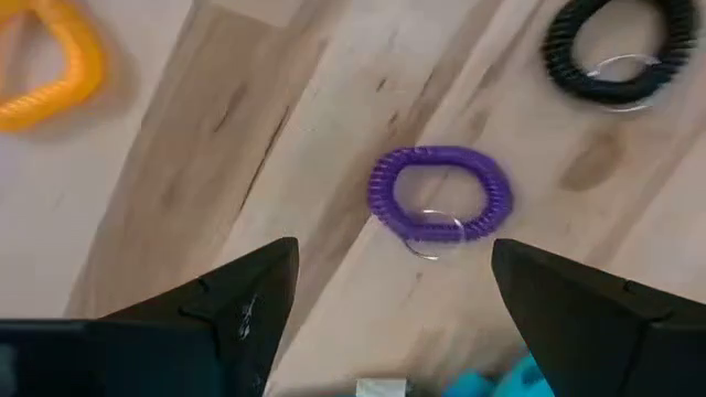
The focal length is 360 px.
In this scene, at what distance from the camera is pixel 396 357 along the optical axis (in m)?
0.20

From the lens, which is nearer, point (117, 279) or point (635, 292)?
point (635, 292)

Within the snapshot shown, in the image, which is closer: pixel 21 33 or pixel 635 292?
pixel 635 292

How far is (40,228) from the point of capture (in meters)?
0.16

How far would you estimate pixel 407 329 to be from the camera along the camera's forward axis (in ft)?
0.63

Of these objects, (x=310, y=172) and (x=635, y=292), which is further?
(x=310, y=172)

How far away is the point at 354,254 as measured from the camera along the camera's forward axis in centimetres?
17.8

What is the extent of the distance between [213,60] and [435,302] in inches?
6.18

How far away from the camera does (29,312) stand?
0.17 m

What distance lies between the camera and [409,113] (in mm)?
160

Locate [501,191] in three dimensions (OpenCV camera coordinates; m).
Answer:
(0.068, -0.005, 0.167)

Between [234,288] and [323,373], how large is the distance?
15.1 cm

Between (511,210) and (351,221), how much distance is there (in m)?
0.08

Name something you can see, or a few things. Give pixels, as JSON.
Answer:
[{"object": "small purple coiled rubbery ring", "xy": [442, 195]}]

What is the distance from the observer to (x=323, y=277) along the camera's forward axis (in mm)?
180

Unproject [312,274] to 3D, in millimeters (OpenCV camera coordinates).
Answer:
(-22, 36, 179)

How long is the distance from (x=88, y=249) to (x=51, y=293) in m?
0.03

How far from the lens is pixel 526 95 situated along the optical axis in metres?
0.16
